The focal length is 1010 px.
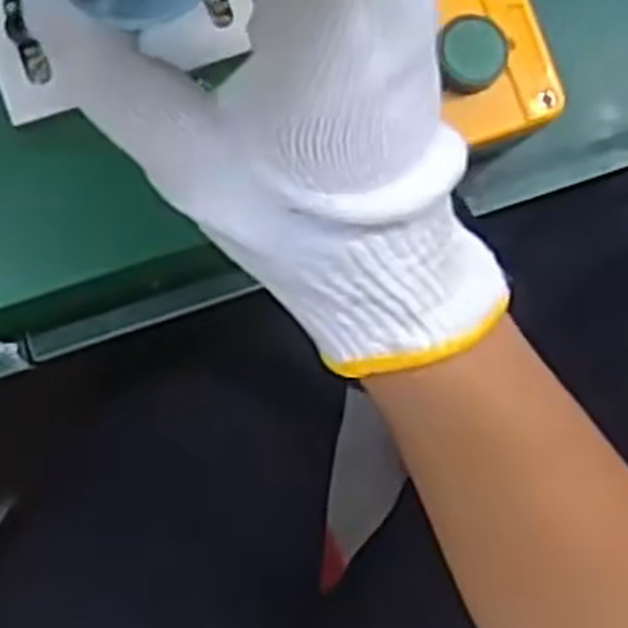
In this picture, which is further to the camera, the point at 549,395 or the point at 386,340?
the point at 549,395

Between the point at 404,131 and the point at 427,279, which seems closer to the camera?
the point at 404,131

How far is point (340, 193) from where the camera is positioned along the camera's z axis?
26.3 cm

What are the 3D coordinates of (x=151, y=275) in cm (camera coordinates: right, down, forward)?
(-6.9, -1.7, 42.9)

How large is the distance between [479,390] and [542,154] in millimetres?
173

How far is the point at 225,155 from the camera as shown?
26.6 centimetres

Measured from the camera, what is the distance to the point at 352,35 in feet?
0.790

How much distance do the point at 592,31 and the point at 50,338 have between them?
0.284m

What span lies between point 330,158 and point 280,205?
0.069 feet

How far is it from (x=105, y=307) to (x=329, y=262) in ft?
0.560

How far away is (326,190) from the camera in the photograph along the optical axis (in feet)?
0.858

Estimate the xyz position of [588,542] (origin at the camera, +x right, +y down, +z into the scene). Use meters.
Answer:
(0.093, 0.077, 0.349)

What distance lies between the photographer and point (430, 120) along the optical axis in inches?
10.77

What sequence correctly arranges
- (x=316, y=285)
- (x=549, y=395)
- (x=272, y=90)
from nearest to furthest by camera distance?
(x=272, y=90)
(x=316, y=285)
(x=549, y=395)

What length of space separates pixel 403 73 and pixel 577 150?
0.731ft

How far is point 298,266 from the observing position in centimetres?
28.5

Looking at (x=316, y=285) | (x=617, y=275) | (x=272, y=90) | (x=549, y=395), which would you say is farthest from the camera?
(x=617, y=275)

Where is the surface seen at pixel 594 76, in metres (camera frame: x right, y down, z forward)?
(0.131, -0.111, 0.465)

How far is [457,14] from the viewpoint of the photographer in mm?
386

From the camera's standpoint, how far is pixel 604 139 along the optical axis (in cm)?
45.7

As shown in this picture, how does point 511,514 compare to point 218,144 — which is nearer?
point 218,144

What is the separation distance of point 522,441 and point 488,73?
148 mm

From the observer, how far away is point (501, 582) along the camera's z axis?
37.3 cm
